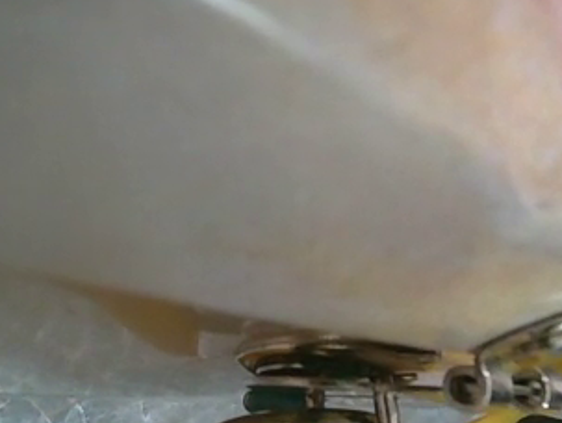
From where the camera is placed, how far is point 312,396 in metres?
0.078

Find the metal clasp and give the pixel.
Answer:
[527, 344]

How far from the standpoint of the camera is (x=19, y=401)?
0.186 metres

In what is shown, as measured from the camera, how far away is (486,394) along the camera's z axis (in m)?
0.089

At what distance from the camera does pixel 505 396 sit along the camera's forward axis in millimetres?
94

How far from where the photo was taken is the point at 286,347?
0.079 m

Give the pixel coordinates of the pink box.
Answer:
[268,43]

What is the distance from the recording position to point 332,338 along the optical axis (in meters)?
0.078
